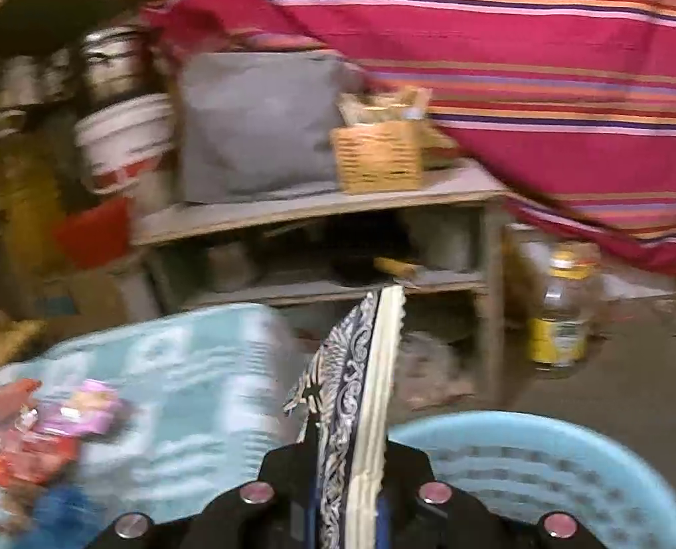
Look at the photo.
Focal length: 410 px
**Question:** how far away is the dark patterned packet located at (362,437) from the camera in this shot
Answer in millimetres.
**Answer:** 82

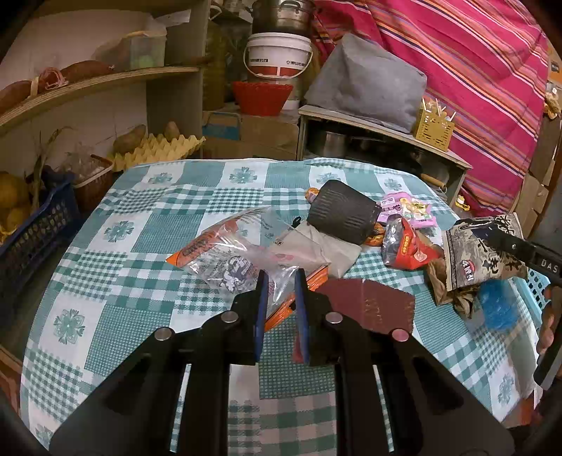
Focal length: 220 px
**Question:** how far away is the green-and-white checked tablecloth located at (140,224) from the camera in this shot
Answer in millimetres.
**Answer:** 254

